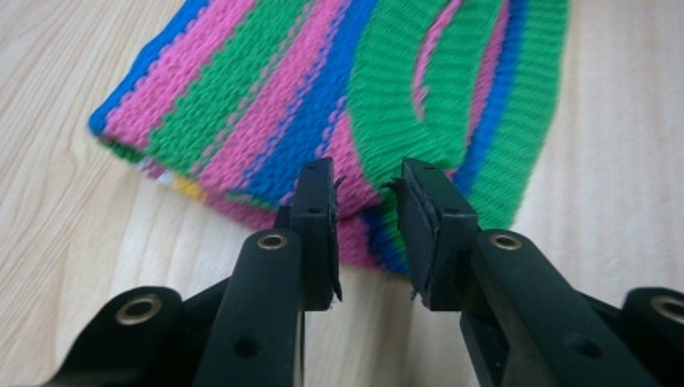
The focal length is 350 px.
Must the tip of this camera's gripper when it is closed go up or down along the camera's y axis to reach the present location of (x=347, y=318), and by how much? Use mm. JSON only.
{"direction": "down", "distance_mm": 32}

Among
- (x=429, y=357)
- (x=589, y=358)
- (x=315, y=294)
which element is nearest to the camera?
(x=589, y=358)

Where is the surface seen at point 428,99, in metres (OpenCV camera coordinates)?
(0.032, -0.035, 0.129)

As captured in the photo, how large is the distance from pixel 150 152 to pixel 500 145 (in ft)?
0.41

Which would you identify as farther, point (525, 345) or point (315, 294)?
point (315, 294)

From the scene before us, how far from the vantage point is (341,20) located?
14.0cm

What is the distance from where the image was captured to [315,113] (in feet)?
0.38

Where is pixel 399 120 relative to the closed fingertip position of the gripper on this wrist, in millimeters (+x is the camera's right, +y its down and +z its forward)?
(10, -33, 9)

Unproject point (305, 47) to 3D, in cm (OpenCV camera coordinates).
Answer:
(-1.3, -5.4, 12.8)

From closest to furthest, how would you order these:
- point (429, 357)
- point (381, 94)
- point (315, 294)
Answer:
point (315, 294), point (429, 357), point (381, 94)

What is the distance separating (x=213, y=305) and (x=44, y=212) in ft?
0.40

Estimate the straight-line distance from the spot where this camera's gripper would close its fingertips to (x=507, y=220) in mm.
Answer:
45

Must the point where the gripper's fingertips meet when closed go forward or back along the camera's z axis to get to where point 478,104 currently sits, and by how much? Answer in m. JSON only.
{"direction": "forward", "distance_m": 0.019}

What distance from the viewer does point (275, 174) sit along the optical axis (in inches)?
4.25

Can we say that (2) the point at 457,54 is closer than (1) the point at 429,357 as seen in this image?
No

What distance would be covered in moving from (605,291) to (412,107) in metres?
0.08

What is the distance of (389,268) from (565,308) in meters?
0.06

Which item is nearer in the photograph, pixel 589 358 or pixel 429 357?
pixel 589 358

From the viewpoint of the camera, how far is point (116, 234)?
5.24 inches

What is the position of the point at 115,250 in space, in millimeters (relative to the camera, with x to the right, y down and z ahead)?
(-85, 21, 131)

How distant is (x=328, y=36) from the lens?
0.443ft

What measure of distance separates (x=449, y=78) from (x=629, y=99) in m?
0.07

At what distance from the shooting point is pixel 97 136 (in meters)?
0.12

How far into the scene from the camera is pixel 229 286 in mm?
61

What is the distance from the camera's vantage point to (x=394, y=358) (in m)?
0.10

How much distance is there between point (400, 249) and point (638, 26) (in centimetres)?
13.4

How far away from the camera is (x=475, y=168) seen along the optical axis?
12.4 cm
